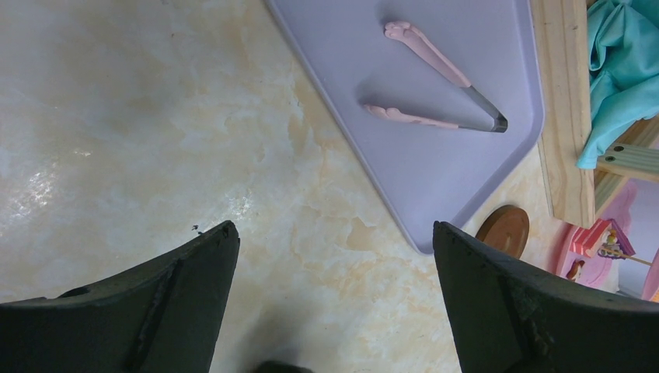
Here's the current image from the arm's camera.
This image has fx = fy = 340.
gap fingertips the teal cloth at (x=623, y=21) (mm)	385
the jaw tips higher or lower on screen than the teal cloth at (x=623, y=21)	lower
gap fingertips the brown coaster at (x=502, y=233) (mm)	342
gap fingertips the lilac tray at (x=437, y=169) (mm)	204
